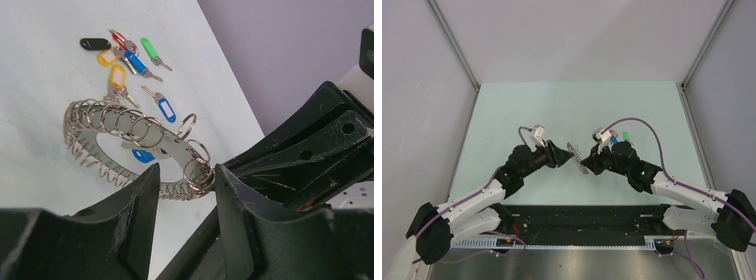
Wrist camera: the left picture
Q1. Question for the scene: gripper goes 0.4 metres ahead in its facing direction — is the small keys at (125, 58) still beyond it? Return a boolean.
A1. false

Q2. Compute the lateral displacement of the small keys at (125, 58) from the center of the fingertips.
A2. 0.104 metres to the left

